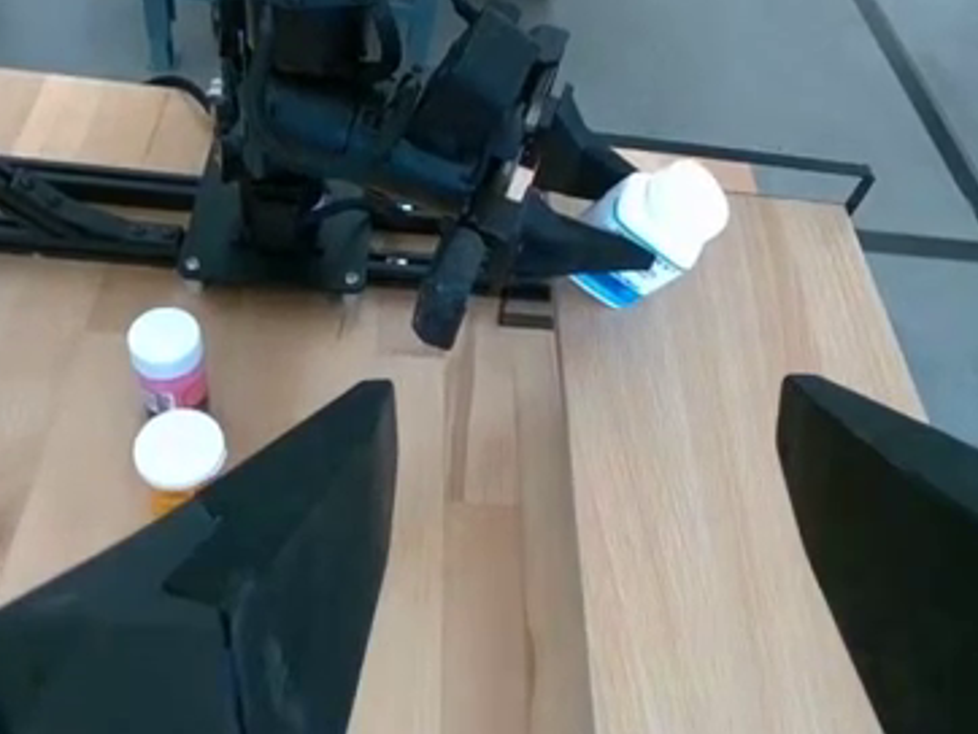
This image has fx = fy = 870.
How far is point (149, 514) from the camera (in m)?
0.495
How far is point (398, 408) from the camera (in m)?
0.570
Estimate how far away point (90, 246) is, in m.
0.591
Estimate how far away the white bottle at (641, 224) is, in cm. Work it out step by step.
Real size ≈ 5.6 cm
Endpoints: (611, 189), (683, 273)
Size in the image = √((683 - 611)² + (273 - 189)²) = 111 px
Distance = focal length × real size / size in the image = 870 × 5.6 / 111 = 43.9 cm
